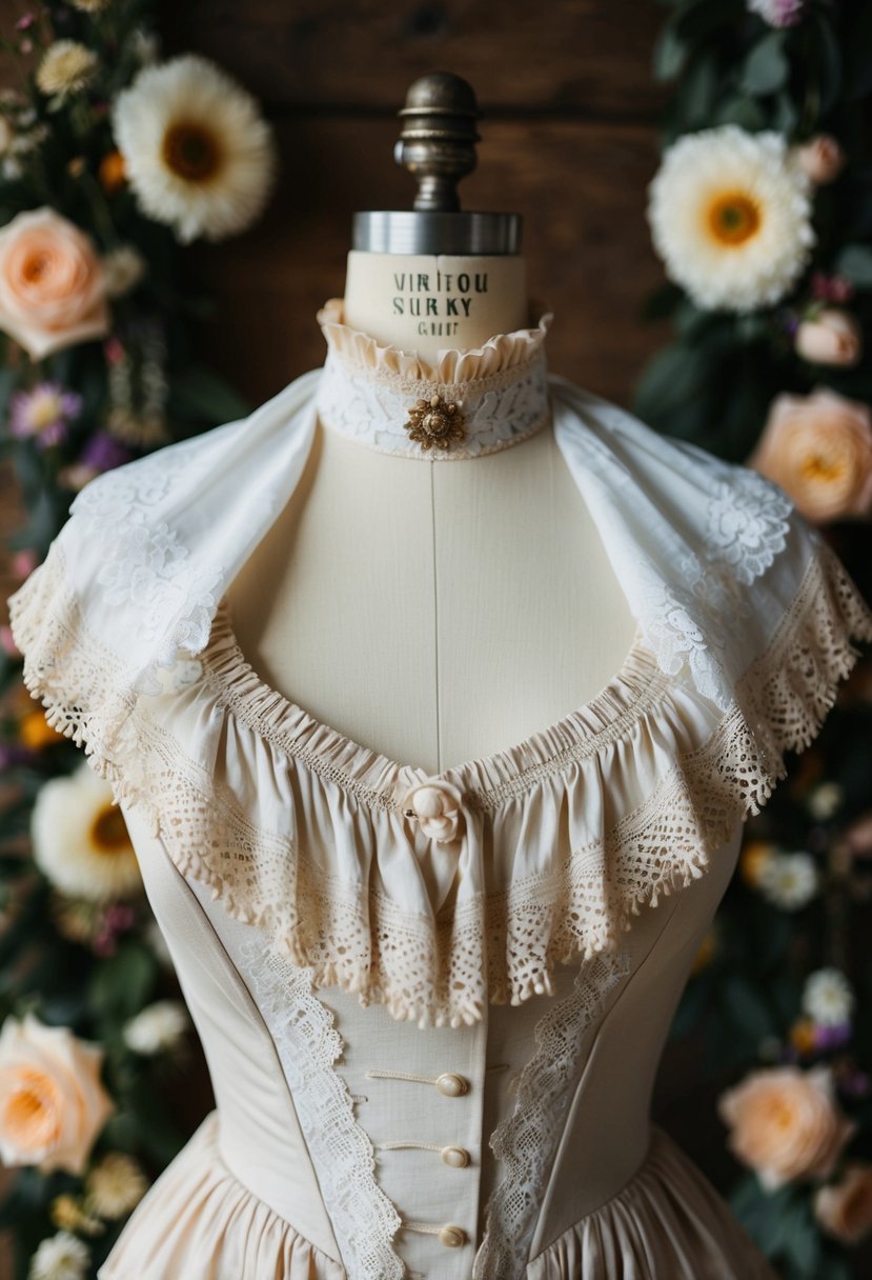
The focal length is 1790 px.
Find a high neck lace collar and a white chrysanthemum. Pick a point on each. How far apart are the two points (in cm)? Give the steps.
High neck lace collar: at (432, 393), depth ≈ 81.3 cm
White chrysanthemum: at (731, 218), depth ≈ 109.2 cm
Difference in the image plane ≈ 23.3 cm
Depth difference = 109.2 − 81.3 = 27.9 cm
Total distance = √(difference in the image plane² + depth difference²) = √(23.3² + 27.9²) = 36.3 cm
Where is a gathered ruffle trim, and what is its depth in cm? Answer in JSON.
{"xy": [445, 360], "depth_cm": 80.3}
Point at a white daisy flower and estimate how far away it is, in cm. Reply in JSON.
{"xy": [195, 147], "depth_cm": 108.4}
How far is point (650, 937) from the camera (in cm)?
79.0
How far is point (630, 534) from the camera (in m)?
0.807
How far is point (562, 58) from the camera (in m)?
1.151
